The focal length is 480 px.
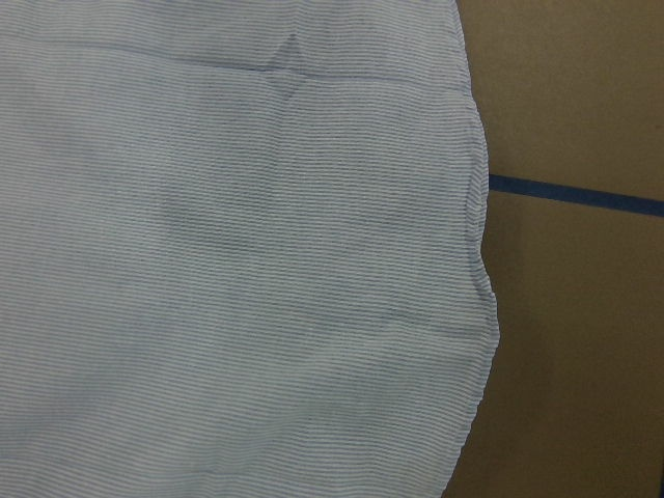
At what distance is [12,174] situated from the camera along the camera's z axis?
1.037 ft

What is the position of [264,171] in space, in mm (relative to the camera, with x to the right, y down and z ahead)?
(-43, -47, 299)

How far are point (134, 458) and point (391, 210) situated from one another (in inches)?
8.34

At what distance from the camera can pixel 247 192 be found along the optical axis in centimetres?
29.6

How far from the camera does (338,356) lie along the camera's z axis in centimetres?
28.0

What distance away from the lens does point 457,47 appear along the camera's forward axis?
311 millimetres

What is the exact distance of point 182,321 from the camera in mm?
289

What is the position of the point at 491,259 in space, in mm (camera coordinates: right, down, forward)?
(98, 8, 299)

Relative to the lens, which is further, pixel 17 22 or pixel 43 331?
pixel 17 22

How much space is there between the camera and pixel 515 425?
289 millimetres

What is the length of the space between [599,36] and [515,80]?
6.2cm

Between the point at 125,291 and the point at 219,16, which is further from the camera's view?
the point at 219,16

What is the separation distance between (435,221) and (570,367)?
0.121 meters

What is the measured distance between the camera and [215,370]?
28.4cm

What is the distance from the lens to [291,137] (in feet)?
1.005

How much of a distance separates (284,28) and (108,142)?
13.6cm

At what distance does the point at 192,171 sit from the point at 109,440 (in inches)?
6.63

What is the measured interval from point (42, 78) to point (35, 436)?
23.2 cm

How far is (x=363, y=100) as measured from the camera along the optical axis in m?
0.307

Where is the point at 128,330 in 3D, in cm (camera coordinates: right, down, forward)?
(-12.3, 5.0, 28.8)
